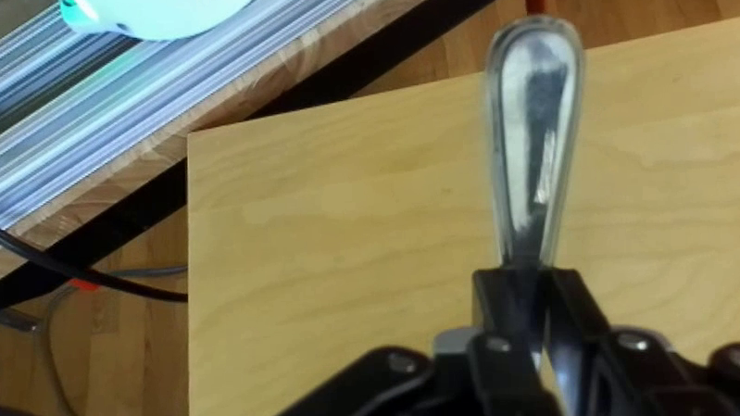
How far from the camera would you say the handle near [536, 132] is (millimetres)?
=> 160 mm
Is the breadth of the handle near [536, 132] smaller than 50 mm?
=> Yes
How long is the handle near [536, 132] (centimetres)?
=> 6.0 cm
